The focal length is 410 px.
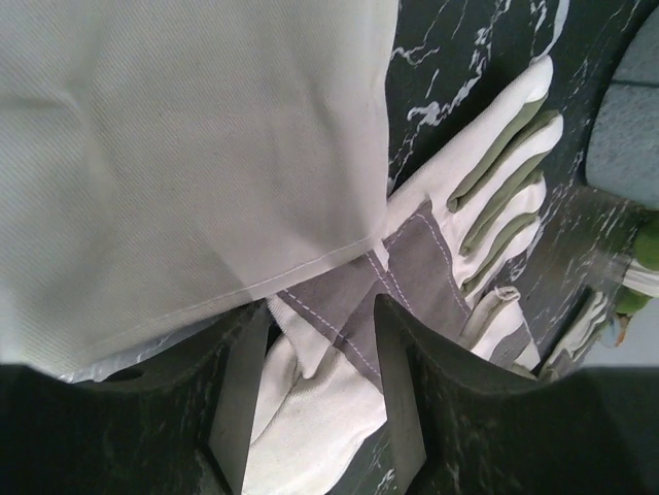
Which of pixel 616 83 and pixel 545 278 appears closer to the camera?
pixel 616 83

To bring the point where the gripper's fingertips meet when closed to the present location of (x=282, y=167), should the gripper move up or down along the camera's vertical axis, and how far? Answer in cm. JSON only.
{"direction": "up", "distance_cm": 4.4}

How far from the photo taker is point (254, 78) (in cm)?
10.6

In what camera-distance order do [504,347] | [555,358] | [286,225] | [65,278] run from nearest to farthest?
1. [65,278]
2. [286,225]
3. [504,347]
4. [555,358]

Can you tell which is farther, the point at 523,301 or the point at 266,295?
the point at 523,301

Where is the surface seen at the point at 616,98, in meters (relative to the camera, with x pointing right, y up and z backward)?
(0.201, 0.104, -0.272)

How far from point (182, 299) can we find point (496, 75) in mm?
173

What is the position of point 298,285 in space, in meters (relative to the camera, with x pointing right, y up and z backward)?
(-0.008, -0.012, -0.146)

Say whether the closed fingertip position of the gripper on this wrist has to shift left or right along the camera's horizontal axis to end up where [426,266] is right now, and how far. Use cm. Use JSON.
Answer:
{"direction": "right", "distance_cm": 5.1}

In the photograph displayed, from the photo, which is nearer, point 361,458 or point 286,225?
point 286,225

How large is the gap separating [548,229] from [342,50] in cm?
27.7

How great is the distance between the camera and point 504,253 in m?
0.247

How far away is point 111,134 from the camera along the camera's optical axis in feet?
0.303

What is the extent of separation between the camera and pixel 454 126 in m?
0.184

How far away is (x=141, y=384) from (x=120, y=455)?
1.6 cm

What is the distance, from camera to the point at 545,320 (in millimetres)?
433

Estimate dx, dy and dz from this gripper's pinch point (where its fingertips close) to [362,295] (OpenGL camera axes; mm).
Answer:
(18, 0, -21)

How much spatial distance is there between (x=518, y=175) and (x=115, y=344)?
0.200 metres

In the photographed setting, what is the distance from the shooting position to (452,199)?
186 mm

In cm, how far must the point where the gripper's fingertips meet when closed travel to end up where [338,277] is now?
1.4

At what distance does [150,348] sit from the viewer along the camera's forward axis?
0.130 metres

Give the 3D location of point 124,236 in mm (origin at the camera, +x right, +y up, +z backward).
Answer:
(-51, 4, -103)

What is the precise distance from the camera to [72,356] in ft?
0.351

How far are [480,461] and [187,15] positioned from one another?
10.3cm

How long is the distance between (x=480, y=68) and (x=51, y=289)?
183 millimetres

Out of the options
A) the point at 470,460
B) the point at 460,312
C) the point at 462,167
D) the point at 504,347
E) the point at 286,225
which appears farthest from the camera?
the point at 504,347

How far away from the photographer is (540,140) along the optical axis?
0.205 meters
